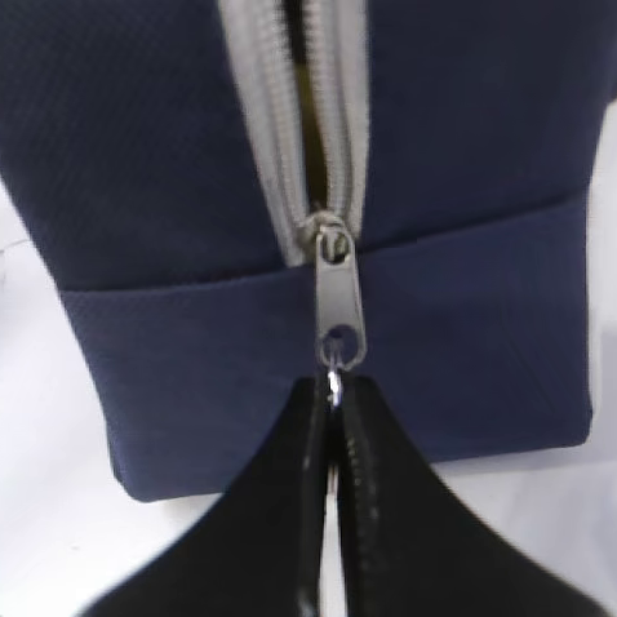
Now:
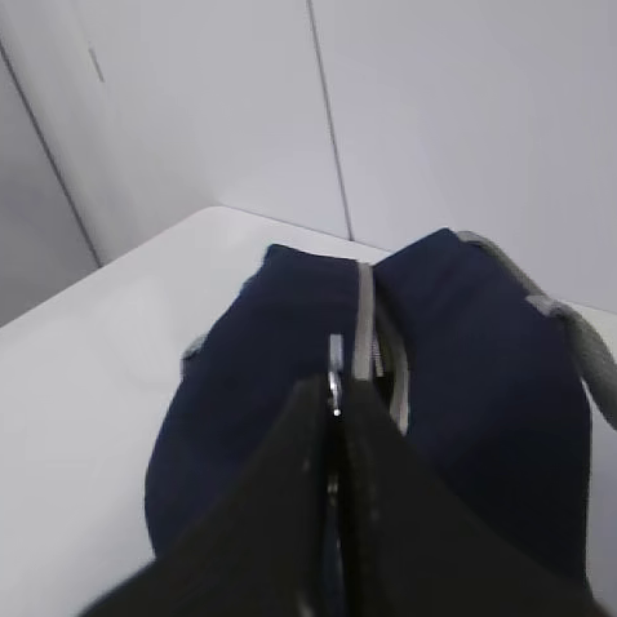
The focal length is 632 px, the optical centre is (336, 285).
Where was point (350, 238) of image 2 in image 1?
out of view
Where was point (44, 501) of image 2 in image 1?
out of view
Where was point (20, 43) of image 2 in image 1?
out of view
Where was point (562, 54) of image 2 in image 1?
out of view
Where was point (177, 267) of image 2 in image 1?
out of view
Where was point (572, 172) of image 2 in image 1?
out of view
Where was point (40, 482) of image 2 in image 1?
out of view
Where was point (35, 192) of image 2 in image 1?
out of view
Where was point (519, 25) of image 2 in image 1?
out of view
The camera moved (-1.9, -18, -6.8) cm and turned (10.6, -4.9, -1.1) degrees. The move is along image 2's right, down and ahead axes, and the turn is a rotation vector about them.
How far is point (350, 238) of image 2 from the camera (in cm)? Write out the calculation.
Same point in image 1: out of view, so can't triangulate
Depth by eye: about 71.9 cm
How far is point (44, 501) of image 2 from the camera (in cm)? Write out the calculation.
Same point in image 1: out of view, so can't triangulate
Depth by eye: about 48.0 cm
